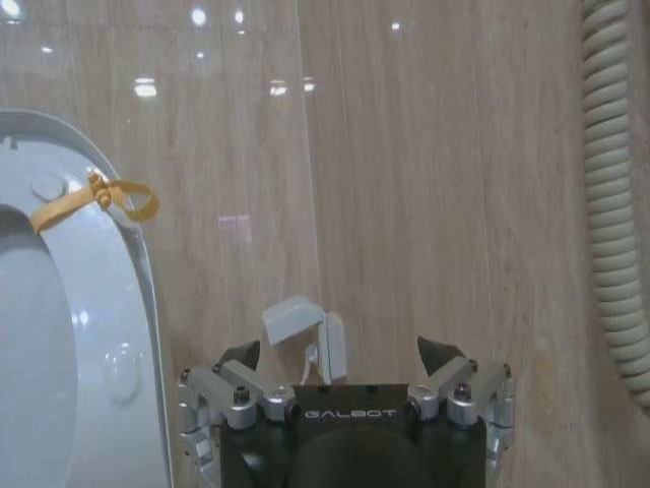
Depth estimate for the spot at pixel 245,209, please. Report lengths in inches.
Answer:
Looks like 29.7 in.
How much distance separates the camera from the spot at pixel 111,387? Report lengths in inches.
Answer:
The spot at pixel 111,387 sits about 14.1 in away.
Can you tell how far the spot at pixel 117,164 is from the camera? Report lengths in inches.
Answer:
The depth is 26.8 in.
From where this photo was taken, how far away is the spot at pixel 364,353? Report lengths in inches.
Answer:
Roughly 21.5 in.
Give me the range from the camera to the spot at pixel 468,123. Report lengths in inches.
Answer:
It's about 11.4 in away.
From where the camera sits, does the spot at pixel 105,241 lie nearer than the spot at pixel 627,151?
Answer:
No
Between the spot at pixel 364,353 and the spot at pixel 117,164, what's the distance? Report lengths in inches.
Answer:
Approximately 22.9 in.
